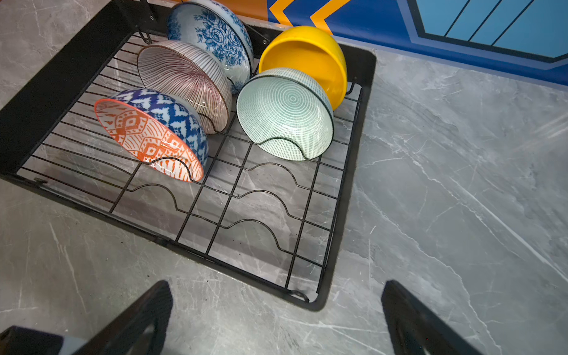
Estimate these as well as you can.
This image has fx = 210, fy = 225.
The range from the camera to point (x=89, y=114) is 12.4 inches.
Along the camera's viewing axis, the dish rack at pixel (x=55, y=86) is 11.0 inches out.
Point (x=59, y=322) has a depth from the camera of 8.8 inches.
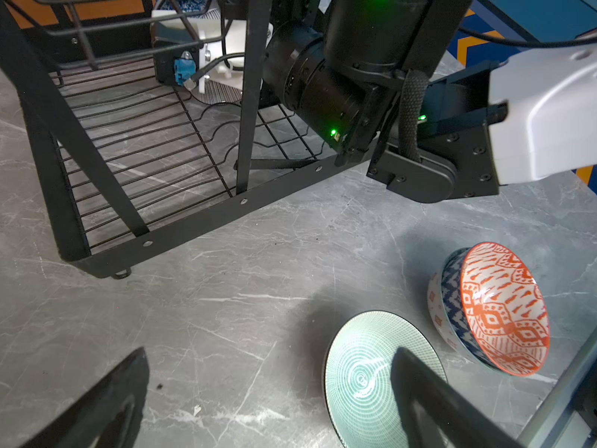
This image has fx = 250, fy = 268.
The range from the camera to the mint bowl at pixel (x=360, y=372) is 10.5 inches.
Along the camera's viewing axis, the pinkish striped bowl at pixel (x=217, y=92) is 13.1 inches out.
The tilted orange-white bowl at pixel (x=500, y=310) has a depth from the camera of 12.4 inches.
